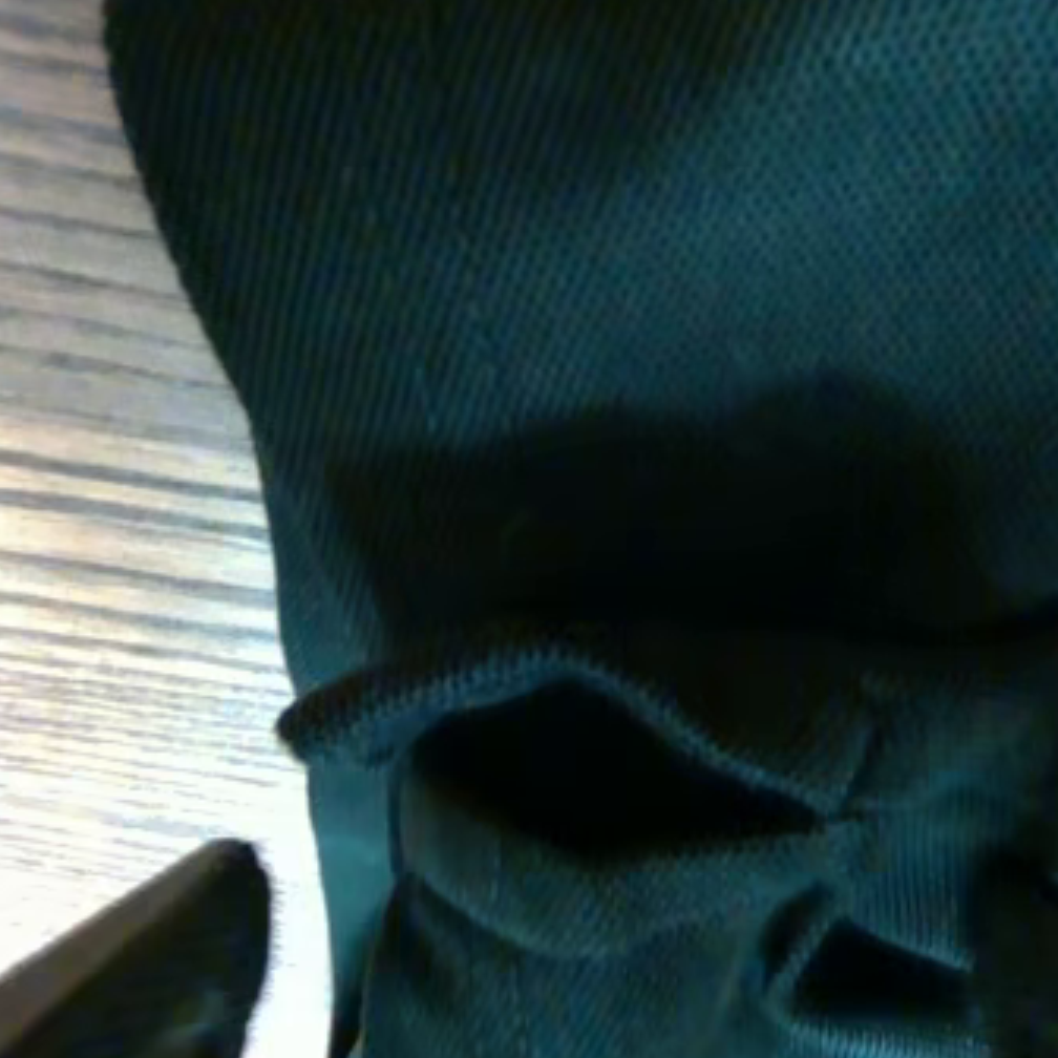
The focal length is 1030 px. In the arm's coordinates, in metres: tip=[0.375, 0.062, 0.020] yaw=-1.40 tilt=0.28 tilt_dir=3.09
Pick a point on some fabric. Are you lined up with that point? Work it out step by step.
Fabric: pixel (930, 360)
Where the gripper would land: (620, 897)
Offset right in the picture ≈ 0.023 m
Offset up in the picture ≈ 0.045 m
Picture right, in the arm's axes = (cos(yaw), sin(yaw)) = (cos(-1.40), sin(-1.40)) = (0.170, -0.985)
Picture up, in the arm's axes = (-sin(yaw), cos(yaw)) = (0.985, 0.170)
Move = offset right · picture right + offset up · picture up = 0.023 · (0.170, -0.985) + 0.045 · (0.985, 0.170) = (0.048, -0.015) m
Goal = tip + move = (0.375, 0.062) + (0.048, -0.015) = (0.423, 0.047) m
Length of the move = √(0.048² + (-0.015)²) = 0.050 m
Lined up (within 0.02 m)? 0.050 ≥ 0.02, so no
